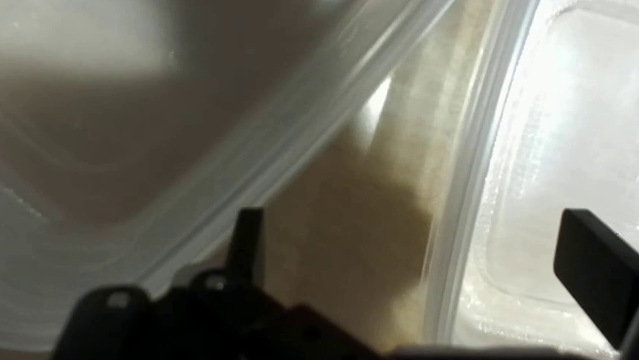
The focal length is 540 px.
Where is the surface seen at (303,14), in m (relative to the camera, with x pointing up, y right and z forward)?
(0.067, -0.007, 0.217)

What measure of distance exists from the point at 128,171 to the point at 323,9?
0.336ft

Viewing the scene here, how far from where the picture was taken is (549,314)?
0.256m

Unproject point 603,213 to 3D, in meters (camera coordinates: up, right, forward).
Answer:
(-0.015, 0.130, 0.252)

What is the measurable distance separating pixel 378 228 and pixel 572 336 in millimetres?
108

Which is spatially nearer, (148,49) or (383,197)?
(148,49)

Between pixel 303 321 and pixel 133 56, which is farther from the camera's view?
pixel 133 56

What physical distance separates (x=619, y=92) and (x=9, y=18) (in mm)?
257

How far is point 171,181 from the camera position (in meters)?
0.220

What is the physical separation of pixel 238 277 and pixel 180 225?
10.7cm

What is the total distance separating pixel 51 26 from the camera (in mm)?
207

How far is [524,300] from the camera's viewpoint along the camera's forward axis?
9.97 inches

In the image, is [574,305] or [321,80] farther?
[574,305]

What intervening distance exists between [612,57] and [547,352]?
18.9cm

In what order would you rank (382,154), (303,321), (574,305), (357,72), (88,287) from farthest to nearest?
(574,305) → (382,154) → (88,287) → (357,72) → (303,321)

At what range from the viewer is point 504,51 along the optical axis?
0.235 m

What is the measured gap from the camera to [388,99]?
0.232m

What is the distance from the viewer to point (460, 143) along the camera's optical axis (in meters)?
0.239

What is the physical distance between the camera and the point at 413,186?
0.782 ft

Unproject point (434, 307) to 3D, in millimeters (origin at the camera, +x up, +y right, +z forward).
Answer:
(-57, 52, 248)

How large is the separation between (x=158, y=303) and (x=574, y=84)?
20.5cm

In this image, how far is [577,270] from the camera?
150 mm

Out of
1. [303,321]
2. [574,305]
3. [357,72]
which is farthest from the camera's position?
[574,305]
